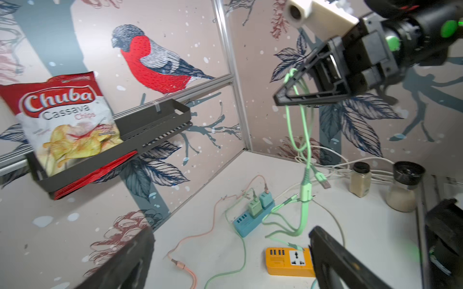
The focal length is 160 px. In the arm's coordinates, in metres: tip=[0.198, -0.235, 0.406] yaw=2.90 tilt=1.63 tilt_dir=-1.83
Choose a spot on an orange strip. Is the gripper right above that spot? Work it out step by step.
Orange strip: pixel (277, 259)
Where the gripper would land: below the picture
Error right in the picture ≈ 0.039 m
Error up in the picture ≈ 0.203 m
Picture right, in the arm's axes = (cos(yaw), sin(yaw)) = (cos(2.90), sin(2.90)) = (-0.971, 0.239)
Picture up, in the arm's axes = (-sin(yaw), cos(yaw)) = (-0.239, -0.971)
Move = error right × picture right + error up × picture up = 0.039 × (-0.971, 0.239) + 0.203 × (-0.239, -0.971) = (-0.086, -0.188) m
Target = tip + move = (0.198, -0.235) + (-0.086, -0.188) = (0.112, -0.423) m
Length of the move = √((-0.086)² + (-0.188)²) = 0.207 m
Lined up (within 0.02 m)? 0.207 ≥ 0.02, so no
